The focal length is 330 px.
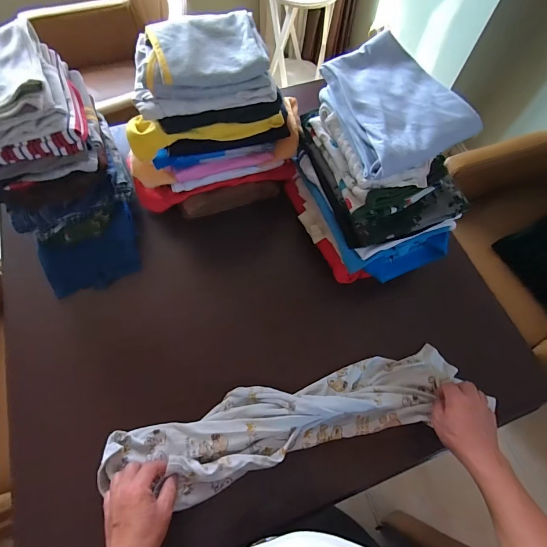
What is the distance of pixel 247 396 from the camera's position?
1.989ft

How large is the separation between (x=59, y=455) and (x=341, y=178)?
74.4 centimetres

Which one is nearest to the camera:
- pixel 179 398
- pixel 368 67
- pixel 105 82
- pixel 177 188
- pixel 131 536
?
pixel 131 536

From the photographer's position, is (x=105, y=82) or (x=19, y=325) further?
(x=105, y=82)

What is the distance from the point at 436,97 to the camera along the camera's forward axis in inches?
19.73

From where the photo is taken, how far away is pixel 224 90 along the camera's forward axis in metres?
0.55

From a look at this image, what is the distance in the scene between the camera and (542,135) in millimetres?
1074

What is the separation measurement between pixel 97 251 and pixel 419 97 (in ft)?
2.22

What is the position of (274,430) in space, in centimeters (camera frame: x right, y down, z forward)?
(0.2, 27.4, 57.7)

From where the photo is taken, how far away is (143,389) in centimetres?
82.3

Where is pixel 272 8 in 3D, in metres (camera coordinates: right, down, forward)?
(-0.005, -1.403, 1.759)

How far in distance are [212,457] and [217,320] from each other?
43.0cm

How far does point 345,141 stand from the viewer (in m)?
0.53

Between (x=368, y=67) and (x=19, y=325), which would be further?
(x=19, y=325)

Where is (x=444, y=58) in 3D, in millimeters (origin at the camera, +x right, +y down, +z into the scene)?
(760, -953, 1473)

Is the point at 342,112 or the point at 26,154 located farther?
the point at 26,154

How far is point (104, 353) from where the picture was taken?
0.78 m

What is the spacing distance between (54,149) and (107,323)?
39.6 centimetres

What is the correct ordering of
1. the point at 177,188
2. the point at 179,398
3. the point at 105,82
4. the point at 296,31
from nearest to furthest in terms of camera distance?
the point at 177,188 → the point at 179,398 → the point at 105,82 → the point at 296,31

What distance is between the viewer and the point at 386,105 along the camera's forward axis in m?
0.50

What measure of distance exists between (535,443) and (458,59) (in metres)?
1.91

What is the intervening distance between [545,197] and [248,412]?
114.9 cm

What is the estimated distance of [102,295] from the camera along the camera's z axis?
2.594 feet
